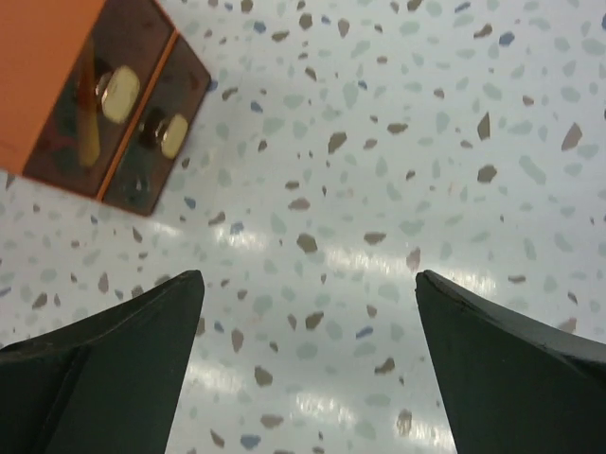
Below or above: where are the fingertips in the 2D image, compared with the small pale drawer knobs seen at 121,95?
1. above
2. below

2. below

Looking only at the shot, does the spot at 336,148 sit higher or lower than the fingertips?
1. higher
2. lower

1. higher

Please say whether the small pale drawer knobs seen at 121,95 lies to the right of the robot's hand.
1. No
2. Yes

1. No

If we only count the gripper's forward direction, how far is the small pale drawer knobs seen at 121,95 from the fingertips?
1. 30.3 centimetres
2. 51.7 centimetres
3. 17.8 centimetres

3. 17.8 centimetres

